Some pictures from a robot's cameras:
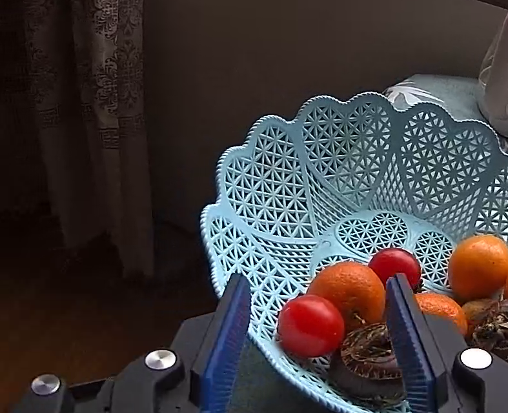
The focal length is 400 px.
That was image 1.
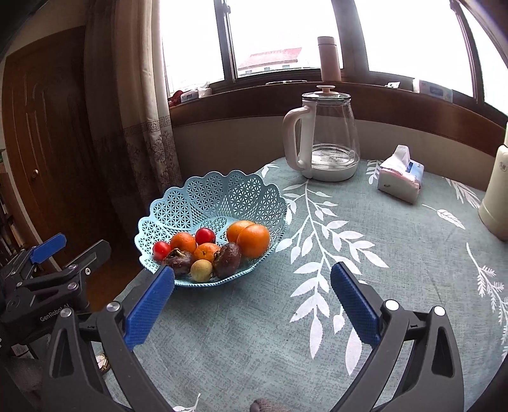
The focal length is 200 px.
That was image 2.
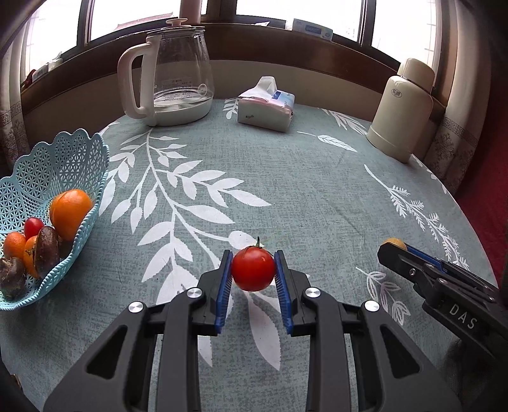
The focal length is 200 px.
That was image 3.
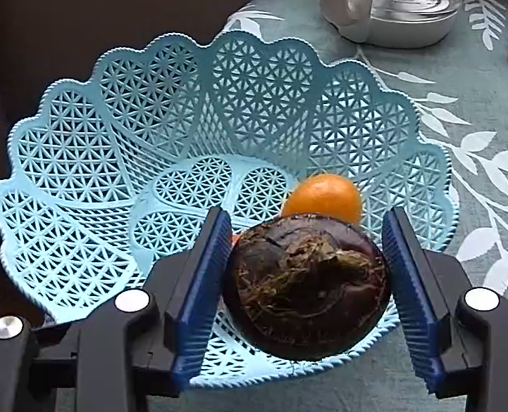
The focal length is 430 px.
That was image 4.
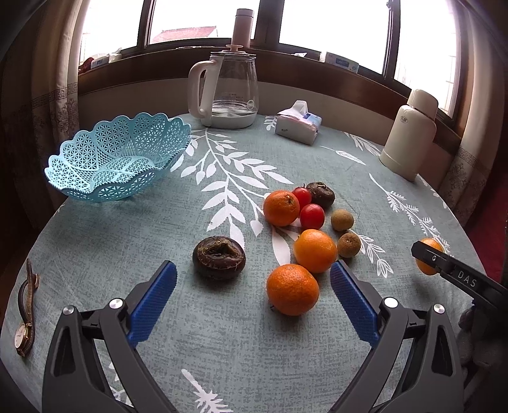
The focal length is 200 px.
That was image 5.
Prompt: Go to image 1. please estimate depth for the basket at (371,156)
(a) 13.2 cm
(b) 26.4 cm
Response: b

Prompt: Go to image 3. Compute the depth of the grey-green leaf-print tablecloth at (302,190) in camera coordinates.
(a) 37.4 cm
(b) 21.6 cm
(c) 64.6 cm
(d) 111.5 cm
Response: b

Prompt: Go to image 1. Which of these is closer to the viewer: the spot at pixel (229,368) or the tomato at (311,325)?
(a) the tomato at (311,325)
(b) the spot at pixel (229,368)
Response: b

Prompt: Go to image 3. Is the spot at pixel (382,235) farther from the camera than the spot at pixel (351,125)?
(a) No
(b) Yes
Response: a

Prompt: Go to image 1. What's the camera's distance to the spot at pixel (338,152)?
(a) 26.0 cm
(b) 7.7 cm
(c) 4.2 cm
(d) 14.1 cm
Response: a

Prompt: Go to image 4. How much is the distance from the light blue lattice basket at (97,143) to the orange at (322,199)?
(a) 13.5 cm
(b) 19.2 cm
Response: a

